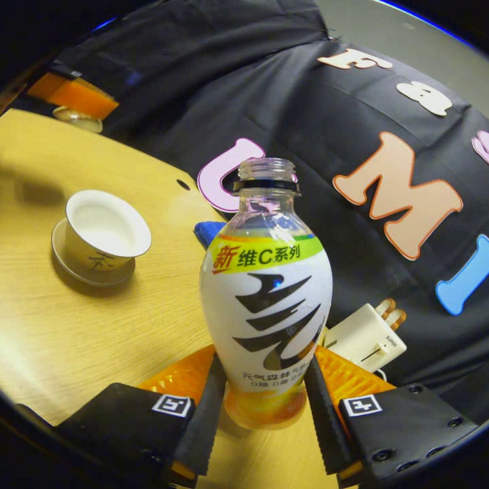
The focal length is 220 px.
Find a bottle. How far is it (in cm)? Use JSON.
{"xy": [264, 272], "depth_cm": 7.9}
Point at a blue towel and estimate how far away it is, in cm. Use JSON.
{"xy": [204, 233], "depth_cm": 47.3}
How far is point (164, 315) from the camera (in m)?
0.238
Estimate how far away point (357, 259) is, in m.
0.667
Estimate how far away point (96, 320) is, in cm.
15.3
